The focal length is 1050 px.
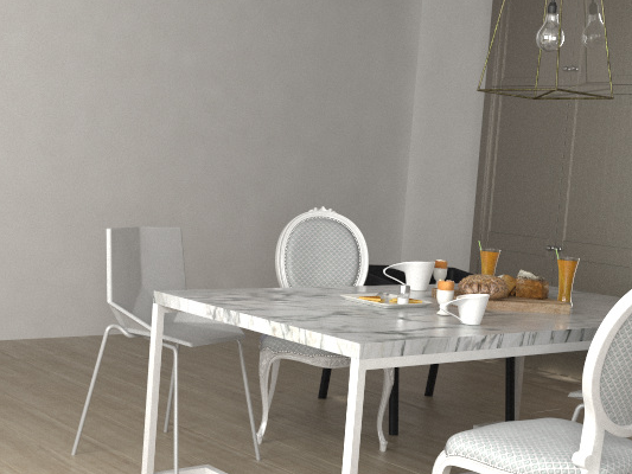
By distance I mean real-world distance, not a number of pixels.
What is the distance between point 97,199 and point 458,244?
94.3 inches

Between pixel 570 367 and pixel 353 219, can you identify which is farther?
pixel 353 219

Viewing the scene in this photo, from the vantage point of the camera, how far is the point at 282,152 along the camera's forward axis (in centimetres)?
628

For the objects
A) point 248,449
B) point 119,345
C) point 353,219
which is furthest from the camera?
point 353,219

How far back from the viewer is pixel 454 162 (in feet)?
22.1

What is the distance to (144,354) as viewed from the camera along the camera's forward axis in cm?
511

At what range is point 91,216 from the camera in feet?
17.9

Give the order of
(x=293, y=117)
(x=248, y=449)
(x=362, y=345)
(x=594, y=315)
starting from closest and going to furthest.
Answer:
(x=362, y=345)
(x=594, y=315)
(x=248, y=449)
(x=293, y=117)

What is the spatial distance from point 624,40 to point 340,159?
1.94 metres

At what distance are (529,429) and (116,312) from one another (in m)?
1.38

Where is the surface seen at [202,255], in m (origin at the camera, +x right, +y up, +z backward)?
(-0.65, -0.10, -5.96)

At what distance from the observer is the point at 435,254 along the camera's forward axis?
22.4 ft

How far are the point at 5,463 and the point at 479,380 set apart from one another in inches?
105

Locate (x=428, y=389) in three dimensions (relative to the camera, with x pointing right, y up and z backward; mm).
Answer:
(496, -676, -4727)

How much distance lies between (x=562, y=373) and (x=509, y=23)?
1.89 metres

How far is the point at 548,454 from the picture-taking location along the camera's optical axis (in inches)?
94.8

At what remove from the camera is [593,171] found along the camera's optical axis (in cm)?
541

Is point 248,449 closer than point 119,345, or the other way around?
point 248,449

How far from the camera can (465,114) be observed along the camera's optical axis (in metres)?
6.67

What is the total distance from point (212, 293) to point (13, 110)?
2.41m

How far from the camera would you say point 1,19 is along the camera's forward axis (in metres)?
5.00

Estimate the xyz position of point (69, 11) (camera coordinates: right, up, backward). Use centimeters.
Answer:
(-125, 114, -524)

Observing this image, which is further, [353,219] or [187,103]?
[353,219]
